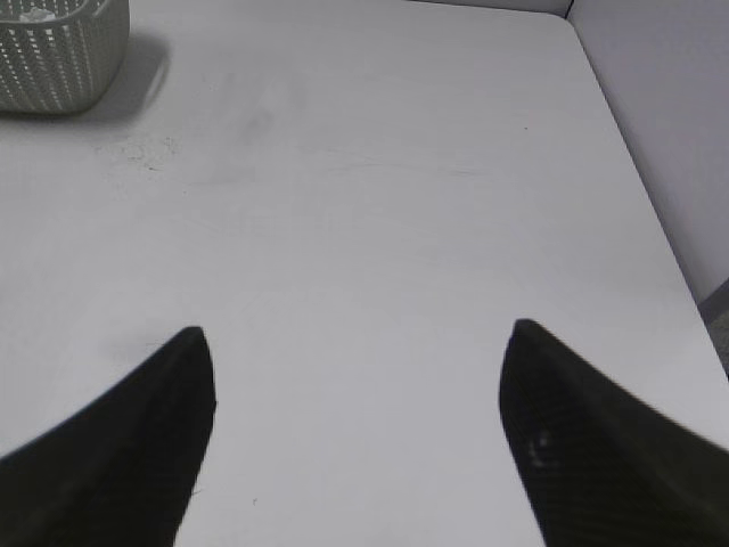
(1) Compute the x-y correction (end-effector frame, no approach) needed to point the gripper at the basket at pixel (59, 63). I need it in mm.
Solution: 212mm left and 29mm up.
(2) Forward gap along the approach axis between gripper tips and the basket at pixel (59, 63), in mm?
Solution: 334mm.
